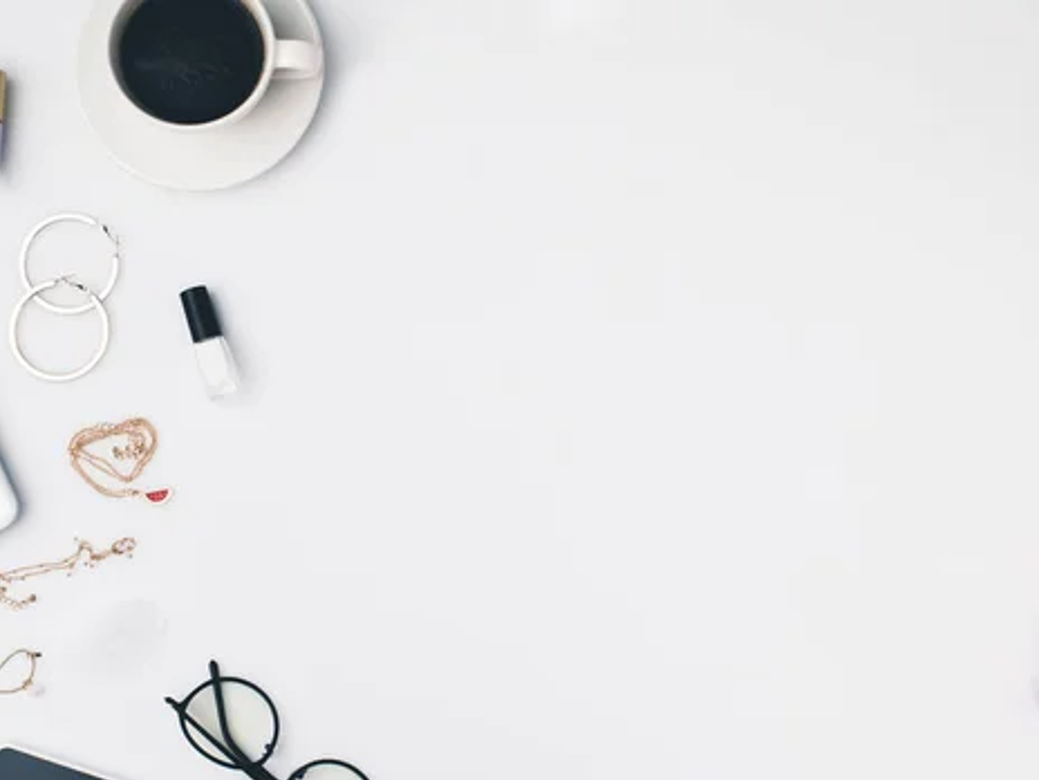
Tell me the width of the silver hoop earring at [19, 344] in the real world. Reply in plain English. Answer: roughly 58 mm
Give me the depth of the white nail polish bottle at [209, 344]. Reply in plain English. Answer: It's 837 mm away.
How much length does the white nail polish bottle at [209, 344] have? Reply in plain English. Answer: 63 mm or so.
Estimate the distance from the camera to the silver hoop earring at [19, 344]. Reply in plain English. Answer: That's 863 mm.
